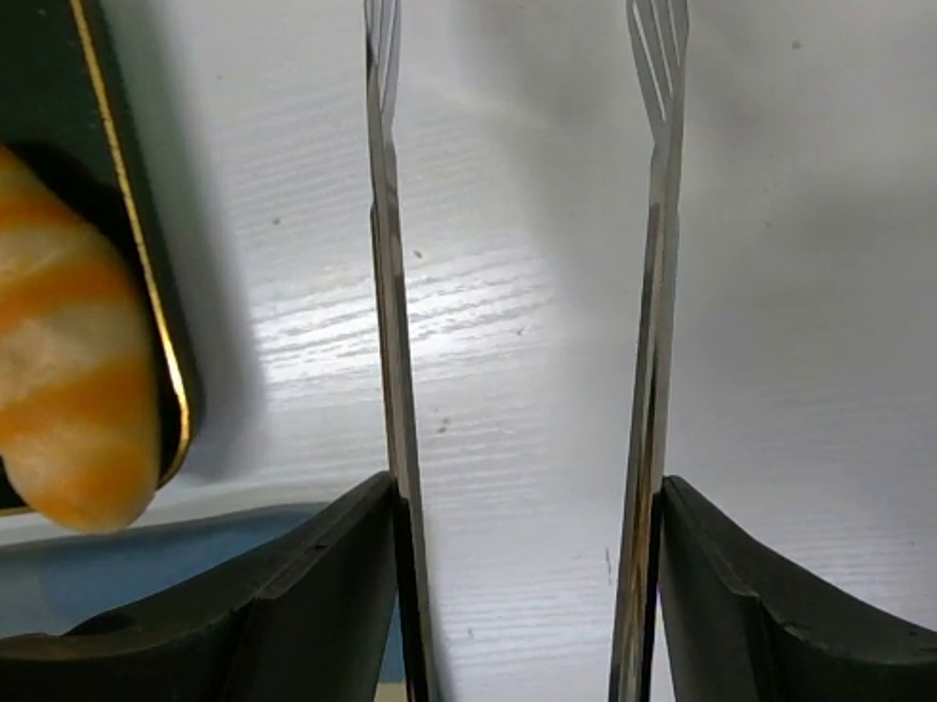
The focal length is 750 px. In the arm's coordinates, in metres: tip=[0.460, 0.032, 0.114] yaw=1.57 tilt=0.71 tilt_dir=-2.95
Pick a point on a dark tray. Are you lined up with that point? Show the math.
Dark tray: pixel (10, 56)
Spot straight below the gripper: (589, 405)
Error right in the picture ≈ -0.188 m
Error up in the picture ≈ 0.111 m
Picture right, in the arm's axes = (cos(yaw), sin(yaw)) = (cos(1.57), sin(1.57)) = (0.001, 1.000)
Picture up, in the arm's axes = (-sin(yaw), cos(yaw)) = (-1.000, 0.001)
Move = error right × picture right + error up × picture up = -0.188 × (0.001, 1.000) + 0.111 × (-1.000, 0.001) = (-0.111, -0.188) m
Target = tip + move = (0.460, 0.032) + (-0.111, -0.188) = (0.349, -0.156) m
Length of the move = √((-0.111)² + (-0.188)²) = 0.218 m
Lined up (within 0.02 m)? 0.218 ≥ 0.02, so no
